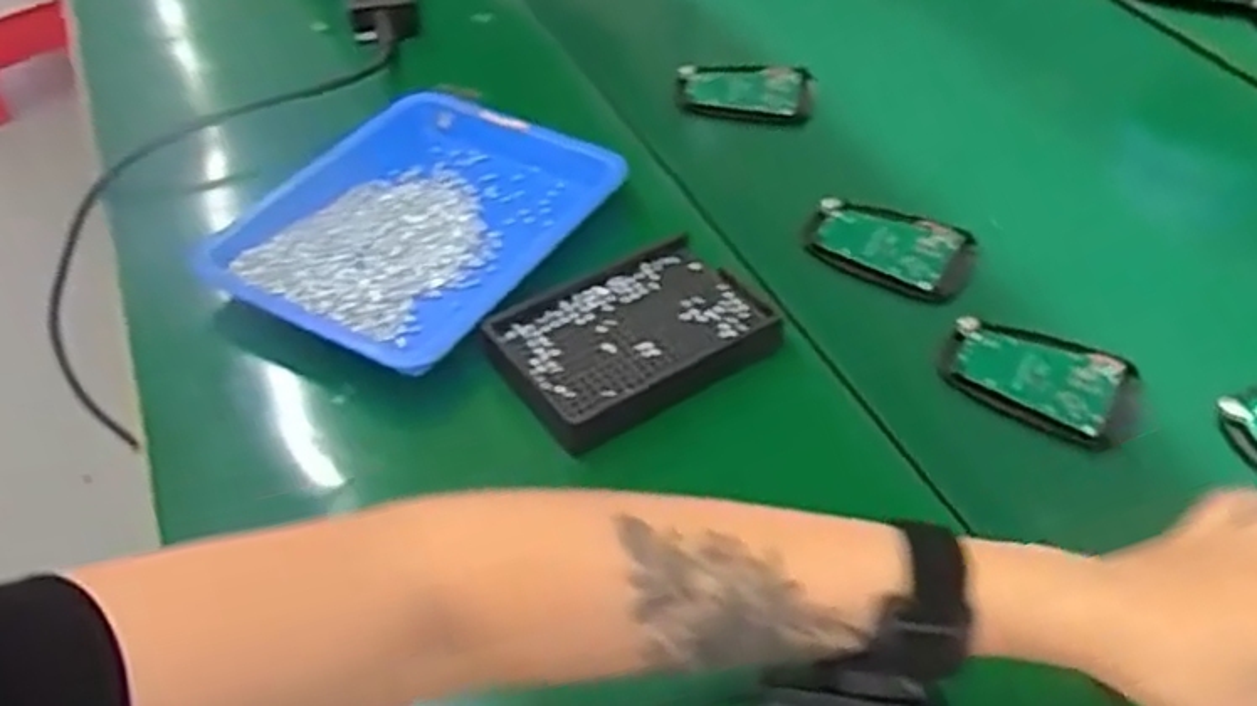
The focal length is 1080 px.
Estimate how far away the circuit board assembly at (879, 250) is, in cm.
64.5
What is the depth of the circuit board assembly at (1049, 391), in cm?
56.8
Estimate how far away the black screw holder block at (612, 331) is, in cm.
57.7
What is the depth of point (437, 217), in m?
0.640
